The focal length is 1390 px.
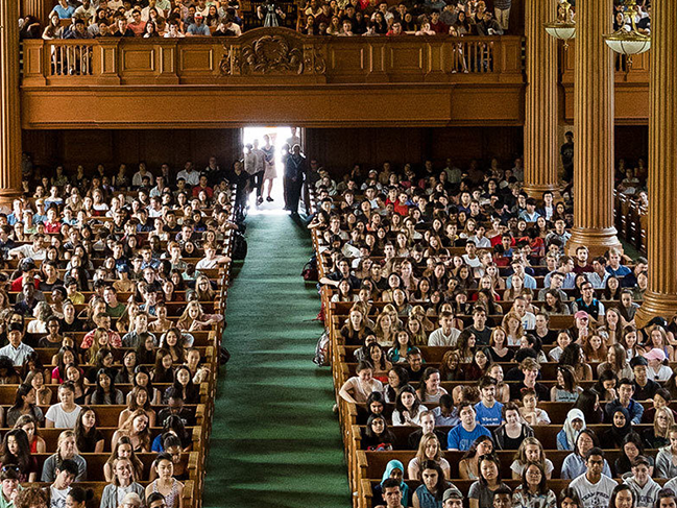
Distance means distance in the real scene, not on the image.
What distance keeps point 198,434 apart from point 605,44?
10.6 metres

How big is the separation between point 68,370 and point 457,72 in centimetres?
1569

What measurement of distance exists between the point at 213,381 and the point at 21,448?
4.09 meters

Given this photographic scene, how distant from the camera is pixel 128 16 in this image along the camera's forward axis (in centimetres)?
2724

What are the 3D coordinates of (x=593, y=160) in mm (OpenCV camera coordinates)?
(3689, -1361, 20227)

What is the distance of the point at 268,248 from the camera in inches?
1025

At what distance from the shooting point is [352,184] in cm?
2636

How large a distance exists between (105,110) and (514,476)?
57.7ft

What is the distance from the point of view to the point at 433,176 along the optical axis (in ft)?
95.3

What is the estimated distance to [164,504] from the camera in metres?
9.71

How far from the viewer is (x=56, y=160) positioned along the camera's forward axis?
30894 millimetres

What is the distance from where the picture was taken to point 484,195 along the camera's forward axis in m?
25.0

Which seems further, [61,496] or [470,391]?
[470,391]

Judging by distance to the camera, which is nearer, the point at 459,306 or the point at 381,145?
the point at 459,306

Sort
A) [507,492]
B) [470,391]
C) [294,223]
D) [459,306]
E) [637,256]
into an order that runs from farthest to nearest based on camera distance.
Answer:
[294,223] → [637,256] → [459,306] → [470,391] → [507,492]

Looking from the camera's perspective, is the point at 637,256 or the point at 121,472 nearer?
the point at 121,472

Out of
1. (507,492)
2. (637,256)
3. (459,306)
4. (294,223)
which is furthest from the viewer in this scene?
(294,223)

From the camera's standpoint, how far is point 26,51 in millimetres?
26397

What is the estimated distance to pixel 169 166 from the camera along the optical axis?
31.0 metres

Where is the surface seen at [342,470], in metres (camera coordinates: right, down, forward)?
(0.04, 2.14, 13.75)

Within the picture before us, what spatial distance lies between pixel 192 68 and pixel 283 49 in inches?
69.9

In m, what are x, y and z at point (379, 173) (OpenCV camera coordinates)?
(0.88, -1.73, 29.98)

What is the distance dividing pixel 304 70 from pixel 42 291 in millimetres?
10932
